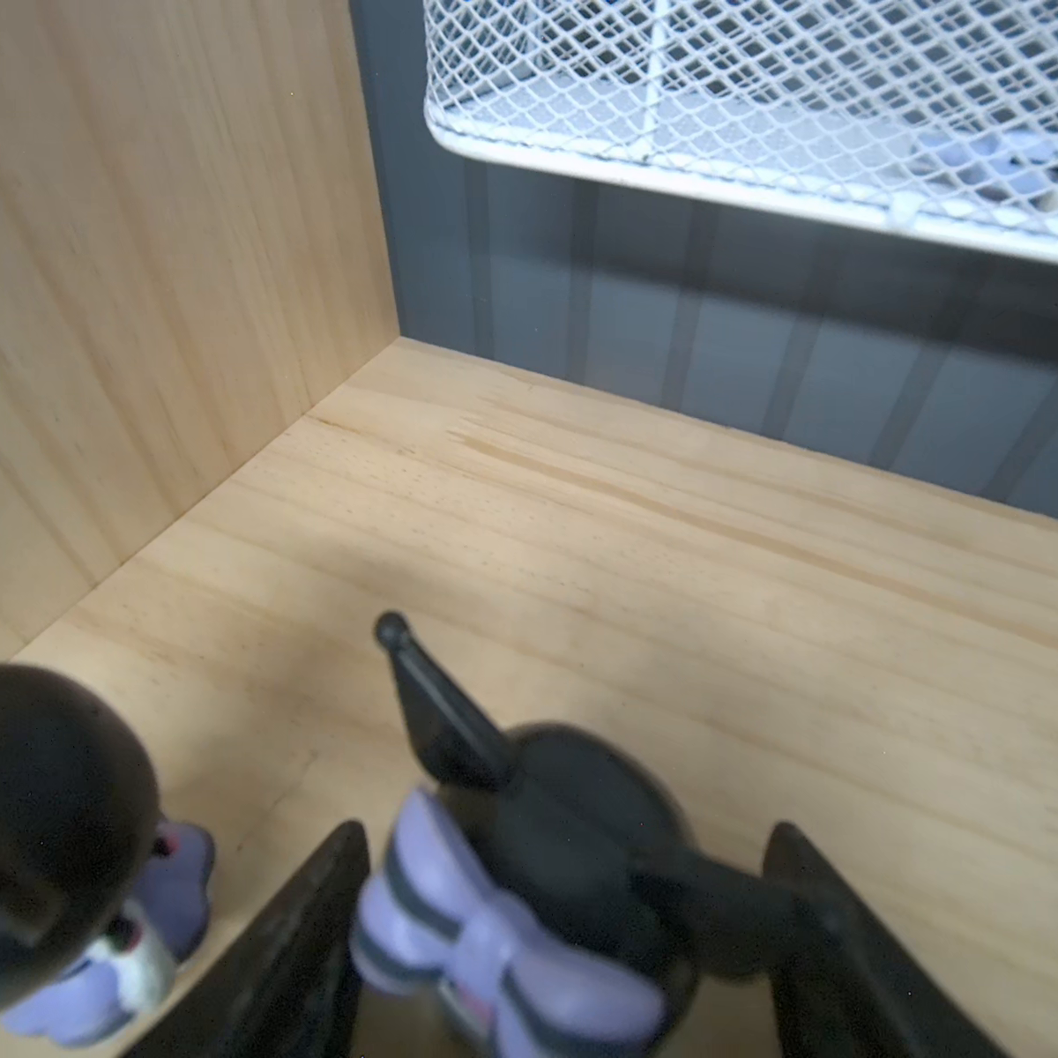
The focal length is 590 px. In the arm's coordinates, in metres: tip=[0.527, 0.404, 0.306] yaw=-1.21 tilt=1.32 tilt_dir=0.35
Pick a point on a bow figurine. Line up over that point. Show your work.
Bow figurine: pixel (407, 949)
Where the gripper would land: (561, 852)
Offset right in the picture ≈ -0.015 m
Offset up in the picture ≈ -0.021 m
Picture right, in the arm's axes = (cos(yaw), sin(yaw)) = (cos(-1.21), sin(-1.21)) = (0.353, -0.936)
Picture up, in the arm's axes = (-sin(yaw), cos(yaw)) = (0.936, 0.353)
Move = offset right × picture right + offset up × picture up = -0.015 × (0.353, -0.936) + (-0.021) × (0.936, 0.353) = (-0.025, 0.007) m
Goal = tip + move = (0.527, 0.404) + (-0.025, 0.007) = (0.502, 0.411) m
Distance to move = √((-0.025)² + 0.007²) = 0.026 m
Lined up before the move (within 0.02 m)? 0.026 ≥ 0.02, so no
